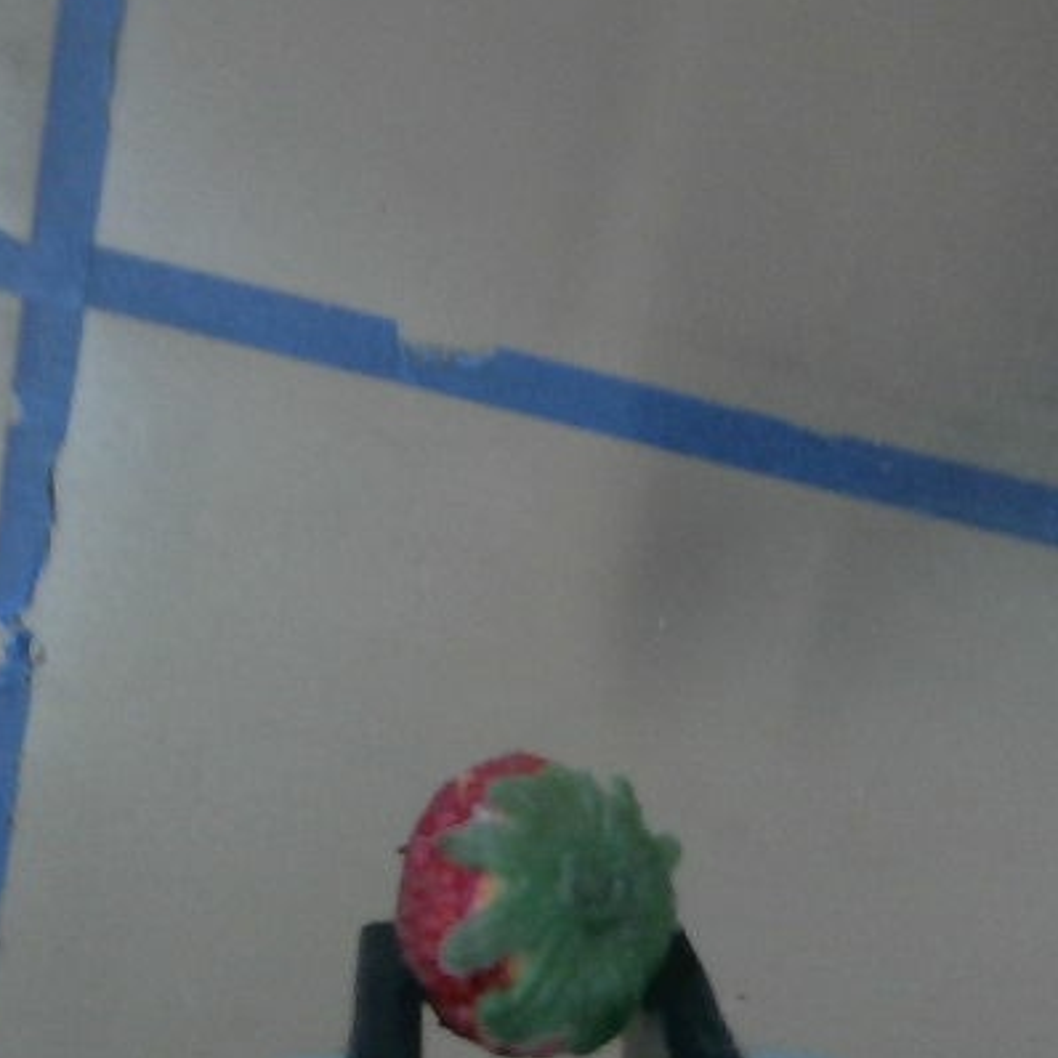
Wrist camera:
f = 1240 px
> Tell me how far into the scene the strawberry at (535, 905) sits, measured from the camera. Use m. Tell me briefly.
The strawberry at (535, 905) has a depth from the camera of 0.139m.
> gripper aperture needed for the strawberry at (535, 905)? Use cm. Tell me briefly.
The estimated width of the strawberry at (535, 905) is 3.2cm.
